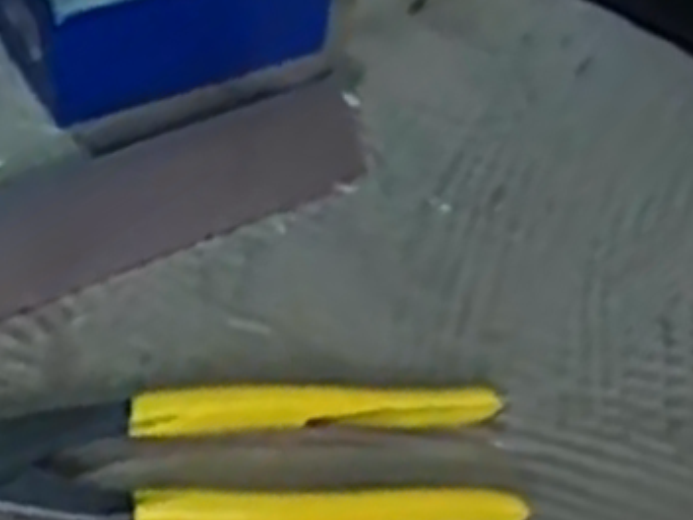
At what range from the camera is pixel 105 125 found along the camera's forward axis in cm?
50.2

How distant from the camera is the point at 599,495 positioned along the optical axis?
0.411m

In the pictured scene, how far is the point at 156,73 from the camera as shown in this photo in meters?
0.516

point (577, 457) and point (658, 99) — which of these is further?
point (658, 99)

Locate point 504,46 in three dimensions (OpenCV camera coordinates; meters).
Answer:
(0.062, -0.084, 0.565)

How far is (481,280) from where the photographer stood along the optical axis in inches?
18.63

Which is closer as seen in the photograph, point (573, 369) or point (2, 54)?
point (573, 369)

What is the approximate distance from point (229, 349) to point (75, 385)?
1.94 inches

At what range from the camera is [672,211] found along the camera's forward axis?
19.94 inches

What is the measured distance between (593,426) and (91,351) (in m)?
0.152

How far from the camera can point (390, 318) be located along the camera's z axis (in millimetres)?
452

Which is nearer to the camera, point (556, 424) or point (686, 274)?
point (556, 424)

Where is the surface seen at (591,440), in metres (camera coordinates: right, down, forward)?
(0.072, 0.053, 0.429)

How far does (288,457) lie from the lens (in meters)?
0.408

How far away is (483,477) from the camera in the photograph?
411mm

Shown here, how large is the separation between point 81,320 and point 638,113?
228mm

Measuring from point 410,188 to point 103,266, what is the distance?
0.370 ft

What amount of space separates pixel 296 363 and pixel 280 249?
0.160 feet

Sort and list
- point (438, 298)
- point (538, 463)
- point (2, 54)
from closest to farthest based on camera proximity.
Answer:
1. point (538, 463)
2. point (438, 298)
3. point (2, 54)

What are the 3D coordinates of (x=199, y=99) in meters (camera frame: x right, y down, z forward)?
(-0.054, -0.059, 0.525)

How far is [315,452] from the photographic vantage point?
410 millimetres

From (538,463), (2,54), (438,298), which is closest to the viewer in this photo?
(538,463)

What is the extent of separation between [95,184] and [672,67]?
232 millimetres
